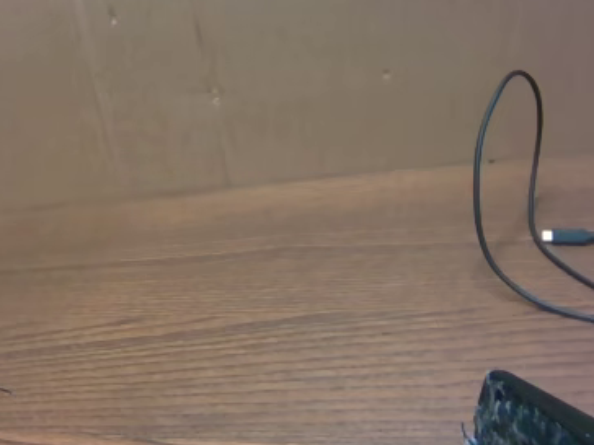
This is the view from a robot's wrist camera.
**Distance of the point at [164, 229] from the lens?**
58.1 centimeters

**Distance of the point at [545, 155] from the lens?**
60.3 centimeters

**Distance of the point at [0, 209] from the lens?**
70.7 centimeters

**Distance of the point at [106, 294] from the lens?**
47.7 centimeters

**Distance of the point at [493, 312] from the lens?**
39.2 centimeters

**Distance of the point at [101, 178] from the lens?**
66.9 centimeters

